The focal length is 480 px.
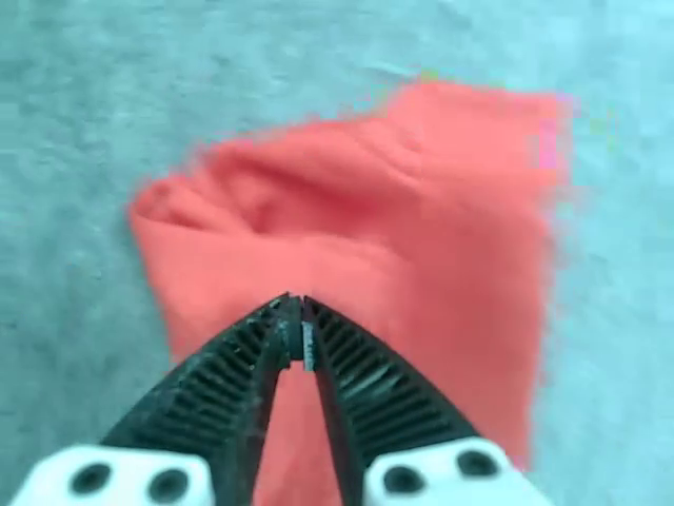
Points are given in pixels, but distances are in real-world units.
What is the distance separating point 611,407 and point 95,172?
224mm

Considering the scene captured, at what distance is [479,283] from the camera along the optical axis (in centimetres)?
16.4

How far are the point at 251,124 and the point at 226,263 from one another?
4.6 centimetres

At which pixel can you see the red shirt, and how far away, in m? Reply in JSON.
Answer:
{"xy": [421, 231], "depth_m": 0.158}

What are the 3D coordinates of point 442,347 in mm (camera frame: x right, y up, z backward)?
(40, -36, -172)

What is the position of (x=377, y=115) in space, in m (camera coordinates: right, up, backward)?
(0.015, 0.043, -0.157)

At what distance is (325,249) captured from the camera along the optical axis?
6.20 inches

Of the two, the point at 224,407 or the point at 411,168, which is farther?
the point at 411,168

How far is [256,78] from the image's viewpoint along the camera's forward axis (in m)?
0.151

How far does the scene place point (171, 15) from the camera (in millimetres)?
144

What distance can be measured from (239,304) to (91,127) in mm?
73

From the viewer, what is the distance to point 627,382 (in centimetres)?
20.3

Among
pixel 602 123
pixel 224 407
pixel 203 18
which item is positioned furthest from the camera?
pixel 602 123

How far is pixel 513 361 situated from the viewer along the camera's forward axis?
177 mm

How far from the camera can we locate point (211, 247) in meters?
0.155

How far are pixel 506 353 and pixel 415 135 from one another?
3.39 inches

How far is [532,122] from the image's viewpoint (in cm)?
16.2

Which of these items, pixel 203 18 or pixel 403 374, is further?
pixel 203 18
